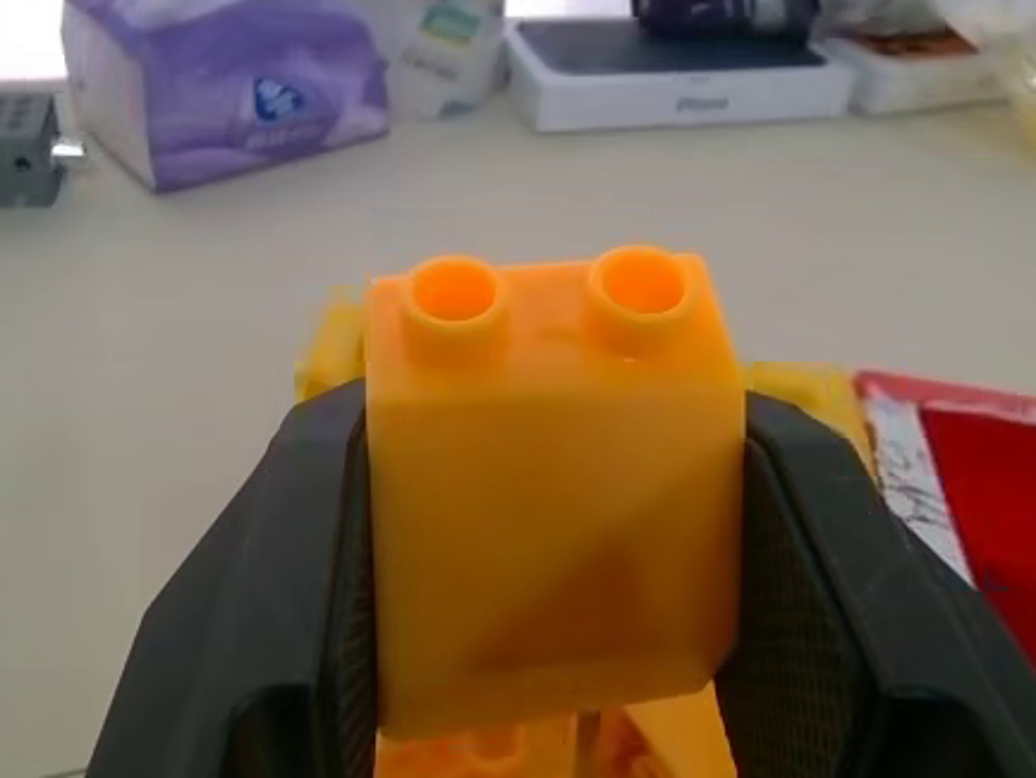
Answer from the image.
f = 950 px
narrower than 1 cm, the block near x=546, y=465? True or false?
=> false
